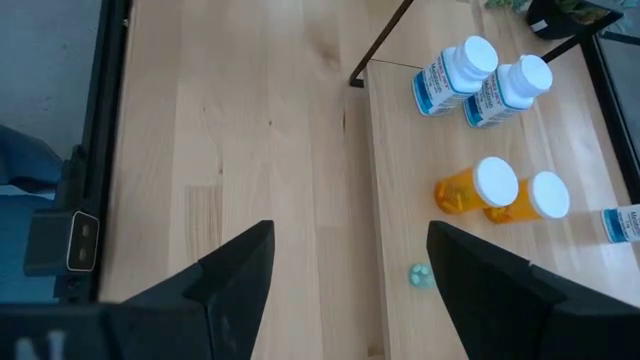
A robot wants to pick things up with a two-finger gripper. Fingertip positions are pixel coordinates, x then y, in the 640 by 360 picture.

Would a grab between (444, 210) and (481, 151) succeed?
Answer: Yes

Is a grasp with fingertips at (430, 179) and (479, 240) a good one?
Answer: No

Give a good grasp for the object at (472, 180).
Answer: [[460, 156], [487, 222]]

